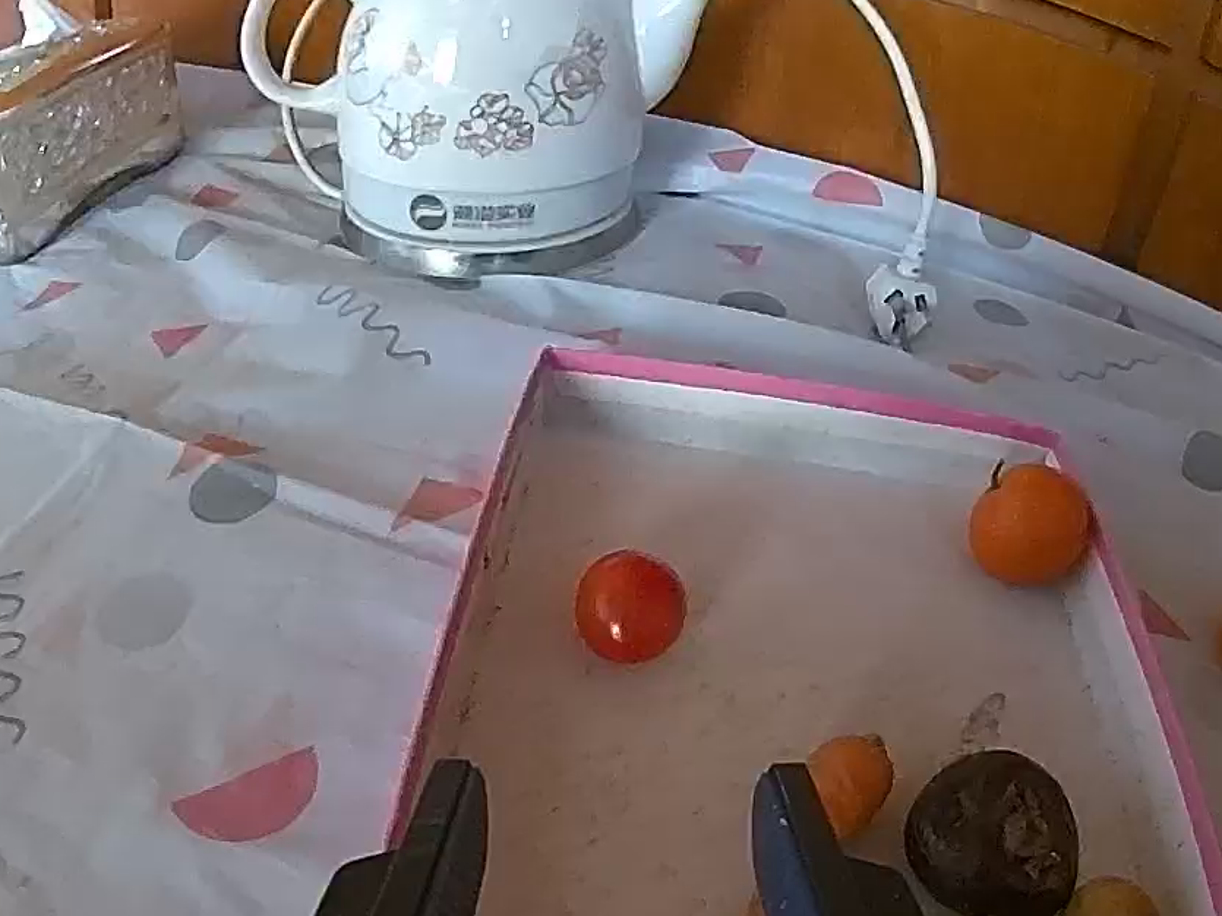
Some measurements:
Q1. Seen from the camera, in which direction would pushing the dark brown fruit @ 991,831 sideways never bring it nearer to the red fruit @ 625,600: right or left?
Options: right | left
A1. right

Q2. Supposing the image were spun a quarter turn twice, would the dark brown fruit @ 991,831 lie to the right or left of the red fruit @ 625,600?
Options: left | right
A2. left

